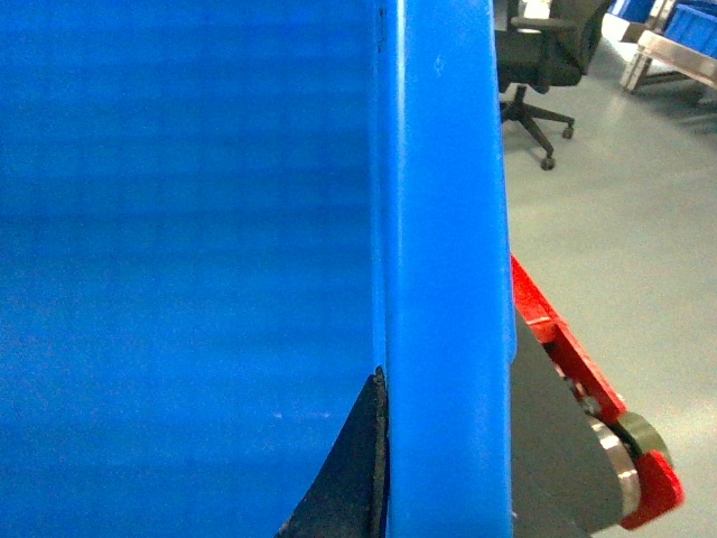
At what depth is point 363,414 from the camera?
0.073 metres

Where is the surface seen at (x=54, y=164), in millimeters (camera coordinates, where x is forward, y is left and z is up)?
(231, 162, 59)

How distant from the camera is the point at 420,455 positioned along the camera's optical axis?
6.4 cm

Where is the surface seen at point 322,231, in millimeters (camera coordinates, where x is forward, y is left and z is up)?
(225, 23, 23)

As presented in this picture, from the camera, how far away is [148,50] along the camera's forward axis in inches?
9.13

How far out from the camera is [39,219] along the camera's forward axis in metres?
0.228

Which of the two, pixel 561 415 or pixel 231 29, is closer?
pixel 231 29

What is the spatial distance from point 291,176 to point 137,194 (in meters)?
0.080

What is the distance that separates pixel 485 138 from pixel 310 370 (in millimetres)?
169

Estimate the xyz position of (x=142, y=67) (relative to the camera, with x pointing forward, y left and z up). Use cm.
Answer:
(23.2, 11.7, 11.0)

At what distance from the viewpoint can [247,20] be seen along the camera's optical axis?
23.1cm

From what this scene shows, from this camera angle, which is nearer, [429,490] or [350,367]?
[429,490]

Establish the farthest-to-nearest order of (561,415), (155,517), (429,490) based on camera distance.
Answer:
(561,415) > (155,517) > (429,490)

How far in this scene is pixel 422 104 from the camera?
0.224 feet

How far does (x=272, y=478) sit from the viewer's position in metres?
0.209

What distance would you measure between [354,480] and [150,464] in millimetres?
186

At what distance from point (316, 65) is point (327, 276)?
0.110 metres

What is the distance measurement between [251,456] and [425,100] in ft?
0.629

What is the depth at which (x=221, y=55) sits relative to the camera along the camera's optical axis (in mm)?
231

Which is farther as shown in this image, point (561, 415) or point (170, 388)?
point (561, 415)

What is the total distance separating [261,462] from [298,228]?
11.4 centimetres

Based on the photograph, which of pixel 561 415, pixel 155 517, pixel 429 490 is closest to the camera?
pixel 429 490

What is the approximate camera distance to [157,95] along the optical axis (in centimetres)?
23.1
